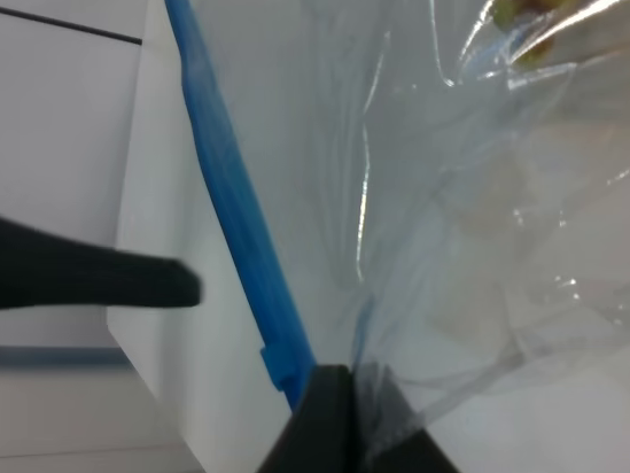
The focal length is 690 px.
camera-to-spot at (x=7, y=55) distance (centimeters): 71
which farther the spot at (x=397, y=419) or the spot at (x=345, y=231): spot at (x=345, y=231)
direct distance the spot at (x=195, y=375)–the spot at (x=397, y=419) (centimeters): 48
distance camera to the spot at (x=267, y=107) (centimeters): 48
